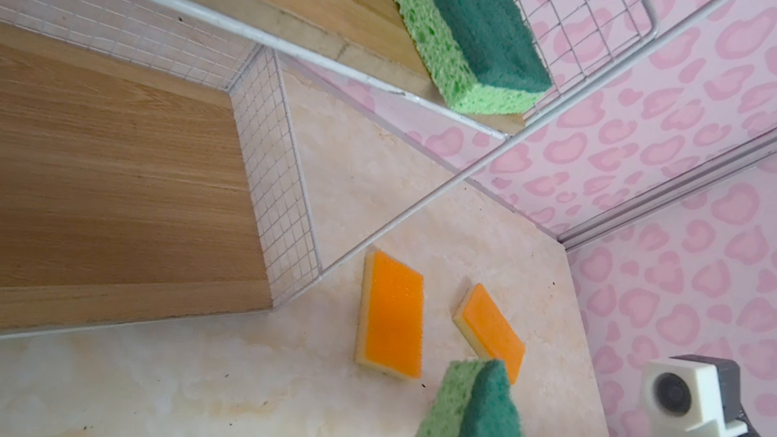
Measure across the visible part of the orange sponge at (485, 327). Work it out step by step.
True span ≈ 12.1 cm
Edge pixels: (465, 298), (518, 374)
Span in pixels = √((518 - 465)² + (374 - 298)²) = 93 px
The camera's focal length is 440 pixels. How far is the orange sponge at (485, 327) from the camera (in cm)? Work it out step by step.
Distance from the camera = focal length · true span / span in pixels = 440 · 12.1 / 93 = 57.2 cm
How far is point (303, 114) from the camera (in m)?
0.481
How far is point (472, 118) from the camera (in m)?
0.195
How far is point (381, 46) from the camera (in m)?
0.150
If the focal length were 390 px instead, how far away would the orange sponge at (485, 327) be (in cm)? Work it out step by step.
Distance from the camera = focal length · true span / span in pixels = 390 · 12.1 / 93 = 50.7 cm
